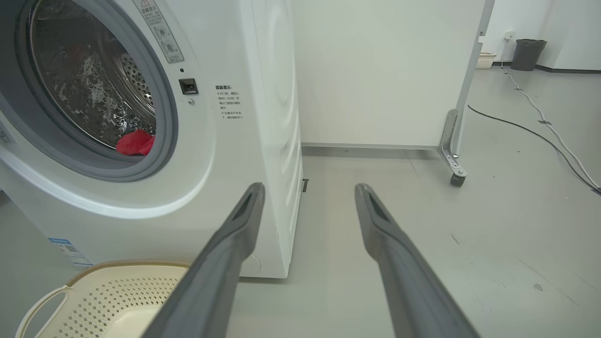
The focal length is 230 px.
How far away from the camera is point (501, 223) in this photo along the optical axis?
2.155 ft

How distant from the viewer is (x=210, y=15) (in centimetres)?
24.5

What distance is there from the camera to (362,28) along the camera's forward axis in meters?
0.72

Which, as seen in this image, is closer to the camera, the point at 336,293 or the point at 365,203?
the point at 365,203

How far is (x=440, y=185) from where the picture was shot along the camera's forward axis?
32.49 inches

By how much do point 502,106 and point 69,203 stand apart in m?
2.04

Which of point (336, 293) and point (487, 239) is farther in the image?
point (487, 239)

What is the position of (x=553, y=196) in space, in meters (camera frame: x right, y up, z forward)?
(0.852, -0.096, 0.733)

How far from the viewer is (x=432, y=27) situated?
68.9 centimetres

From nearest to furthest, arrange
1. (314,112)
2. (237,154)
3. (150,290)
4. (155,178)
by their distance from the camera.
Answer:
(237,154)
(155,178)
(150,290)
(314,112)

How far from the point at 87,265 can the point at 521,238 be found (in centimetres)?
115.1

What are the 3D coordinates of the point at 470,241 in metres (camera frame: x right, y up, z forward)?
(0.463, -0.200, 0.614)

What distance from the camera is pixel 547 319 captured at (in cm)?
43.5

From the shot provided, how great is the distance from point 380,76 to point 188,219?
0.73 meters

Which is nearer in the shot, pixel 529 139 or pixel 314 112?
pixel 314 112

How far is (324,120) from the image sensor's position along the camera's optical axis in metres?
0.91

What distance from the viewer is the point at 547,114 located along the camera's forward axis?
1.29 m

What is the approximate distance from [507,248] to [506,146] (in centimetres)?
66.3

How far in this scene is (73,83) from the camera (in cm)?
52.4

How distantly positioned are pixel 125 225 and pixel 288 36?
1.689 feet

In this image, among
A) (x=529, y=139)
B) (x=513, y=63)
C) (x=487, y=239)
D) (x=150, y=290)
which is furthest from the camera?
(x=513, y=63)

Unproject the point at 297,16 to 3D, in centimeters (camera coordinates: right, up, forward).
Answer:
(-0.8, 48.1, 72.1)

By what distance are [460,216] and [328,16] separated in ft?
2.44
